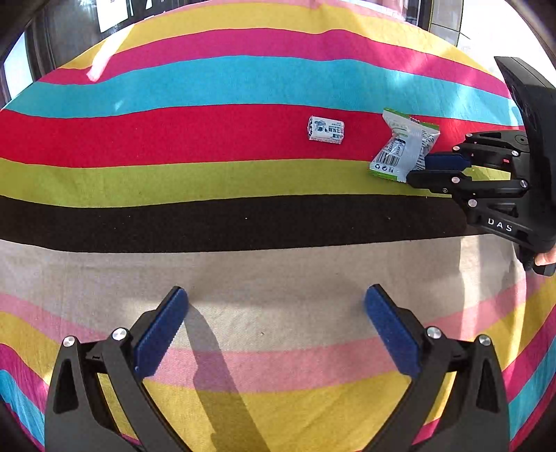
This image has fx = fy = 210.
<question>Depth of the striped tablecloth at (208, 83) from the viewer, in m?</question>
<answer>0.177 m.</answer>
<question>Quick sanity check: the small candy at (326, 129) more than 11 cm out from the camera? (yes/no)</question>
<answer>Yes.</answer>
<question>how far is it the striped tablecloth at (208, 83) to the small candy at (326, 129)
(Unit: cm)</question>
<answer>13.2 cm.</answer>
